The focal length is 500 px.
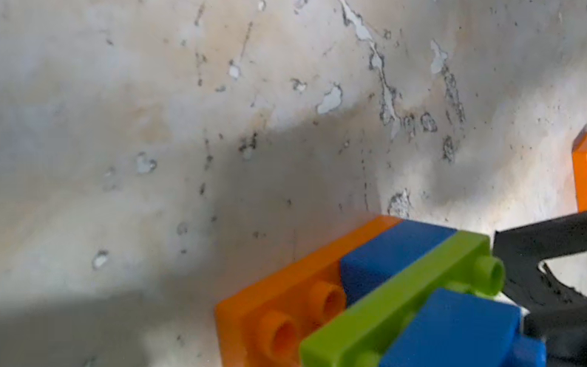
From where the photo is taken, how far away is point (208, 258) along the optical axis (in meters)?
0.121

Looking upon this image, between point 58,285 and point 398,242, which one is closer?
point 58,285

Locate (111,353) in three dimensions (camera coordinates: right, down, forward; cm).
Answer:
(-3.4, 3.0, 10.9)

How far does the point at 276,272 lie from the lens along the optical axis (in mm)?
134

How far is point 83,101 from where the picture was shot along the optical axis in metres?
0.100

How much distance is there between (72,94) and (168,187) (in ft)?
0.084

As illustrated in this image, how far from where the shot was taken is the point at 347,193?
0.150m

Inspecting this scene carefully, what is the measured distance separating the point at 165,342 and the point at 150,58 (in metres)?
0.057

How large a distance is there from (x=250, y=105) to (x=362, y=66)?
0.144 feet

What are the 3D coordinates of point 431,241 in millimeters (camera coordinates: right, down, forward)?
(37, 14, 129)

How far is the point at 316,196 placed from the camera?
0.142m

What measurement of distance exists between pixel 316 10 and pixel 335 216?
5.6 cm

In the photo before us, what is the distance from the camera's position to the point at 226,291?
0.411 ft

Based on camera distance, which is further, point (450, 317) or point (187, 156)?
point (187, 156)

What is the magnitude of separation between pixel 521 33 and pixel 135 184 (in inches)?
7.75

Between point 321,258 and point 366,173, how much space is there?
0.032 metres

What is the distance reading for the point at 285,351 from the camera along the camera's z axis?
0.115 metres

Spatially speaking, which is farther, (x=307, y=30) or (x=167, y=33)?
(x=307, y=30)

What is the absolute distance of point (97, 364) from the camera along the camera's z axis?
10.8 centimetres

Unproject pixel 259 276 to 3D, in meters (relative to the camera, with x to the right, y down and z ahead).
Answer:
(-0.007, 0.021, 0.131)

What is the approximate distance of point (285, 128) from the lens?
13.2 cm
